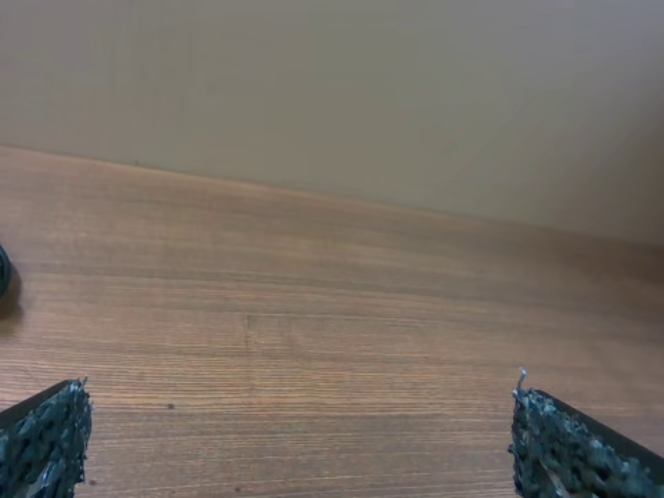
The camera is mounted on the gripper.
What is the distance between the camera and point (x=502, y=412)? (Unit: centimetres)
36.6 centimetres
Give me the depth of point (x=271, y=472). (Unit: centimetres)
26.5 centimetres
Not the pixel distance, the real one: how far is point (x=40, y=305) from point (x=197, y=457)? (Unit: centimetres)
17.3 centimetres
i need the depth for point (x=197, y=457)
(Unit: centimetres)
25.9 centimetres
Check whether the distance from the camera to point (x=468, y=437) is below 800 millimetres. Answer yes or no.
Yes
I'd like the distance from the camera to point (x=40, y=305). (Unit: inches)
12.7 inches
